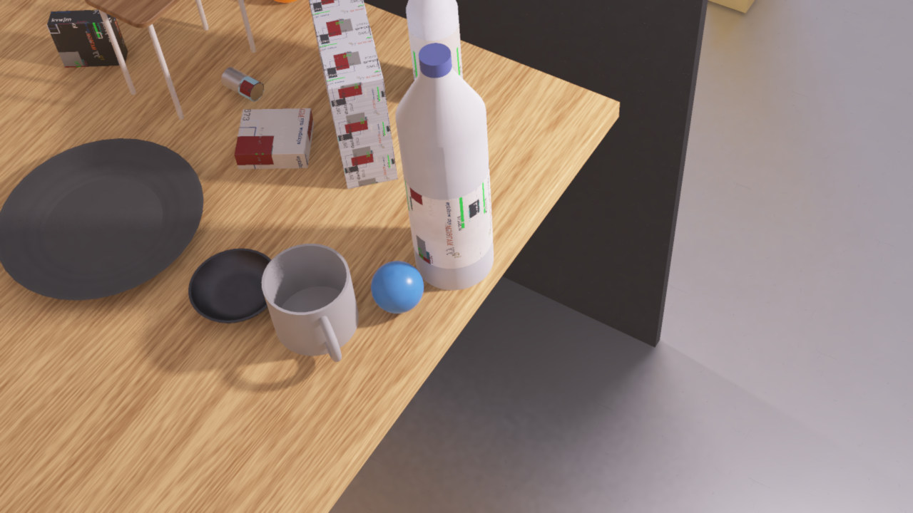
### What's the depth of the plate @ column 100, row 219 in this frame, in m? No need to be exact. Answer in JSON.
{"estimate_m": 1.4}

### depth from camera for point column 107, row 228
(in m) No need to be exact. Answer in JSON.
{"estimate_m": 1.4}

### Depth of the mug @ column 308, row 291 from the viewer, in m? No need to be exact. Answer in JSON.
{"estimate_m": 1.3}

### Camera-wise, point column 625, row 210 or point column 239, row 254, which is closer? Answer in JSON.
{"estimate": "point column 239, row 254"}

### In three-dimensional space, how far apart are the box @ column 354, row 90 and the mug @ column 308, row 291, in m? No need to be exact. Answer in JSON.
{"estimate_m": 0.2}

### So how far away from us is the box @ column 354, row 90 in this picture, in m? No need to be exact. Answer in JSON.
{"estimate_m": 1.3}

### Guess how far point column 548, row 108 is from the lens. (in m) No need to be exact. Answer in JSON.
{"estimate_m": 1.5}

